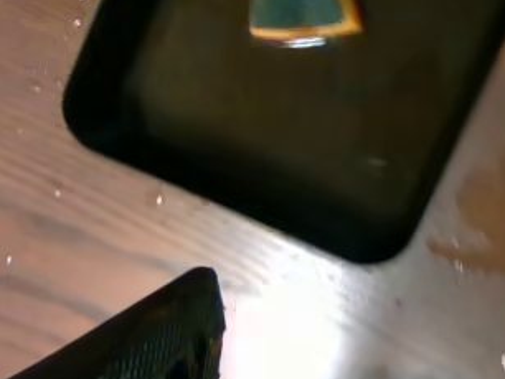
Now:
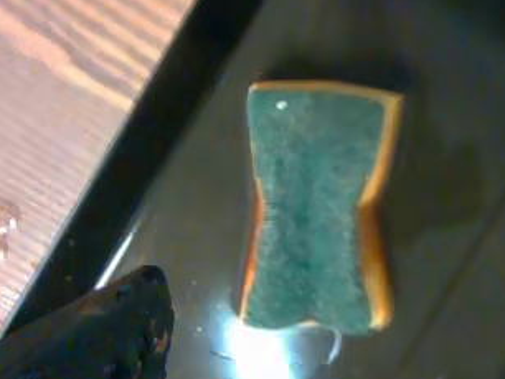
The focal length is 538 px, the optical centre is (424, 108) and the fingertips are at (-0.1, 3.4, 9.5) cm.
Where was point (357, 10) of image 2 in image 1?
out of view
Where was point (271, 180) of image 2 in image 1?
out of view
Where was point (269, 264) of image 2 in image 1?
out of view
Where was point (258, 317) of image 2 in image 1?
[263, 22]
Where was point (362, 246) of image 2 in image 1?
out of view
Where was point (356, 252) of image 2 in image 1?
out of view
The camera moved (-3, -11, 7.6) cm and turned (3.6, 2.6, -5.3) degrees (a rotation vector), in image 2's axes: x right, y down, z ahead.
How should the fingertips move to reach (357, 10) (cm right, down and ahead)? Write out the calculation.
Match in image 1: out of view, so can't triangulate
Depth ≈ 21.9 cm
Right of the camera = (x - centre x) × depth / focal length = (357 - 424) × 21.9 / 538 = -2.7 cm
Down from the camera = (y - centre y) × depth / focal length = (10 - 108) × 21.9 / 538 = -4.0 cm
Offset = (right, down, depth) - fingertips = (-2.7, -4.0, 21.9) - (-0.1, 3.4, 9.5) = (-2.6, -7.4, 12.4) cm
Between the fingers? no
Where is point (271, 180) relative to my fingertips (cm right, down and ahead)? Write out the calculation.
Match in image 1: out of view, so can't triangulate
Depth ≈ 19.1 cm
Right of the camera = (x - centre x) × depth / focal length = (271 - 424) × 19.1 / 538 = -5.4 cm
Down from the camera = (y - centre y) × depth / focal length = (180 - 108) × 19.1 / 538 = 2.6 cm
Offset = (right, down, depth) - fingertips = (-5.4, 2.6, 19.1) - (-0.1, 3.4, 9.5) = (-5.3, -0.8, 9.6) cm
Between the fingers? no
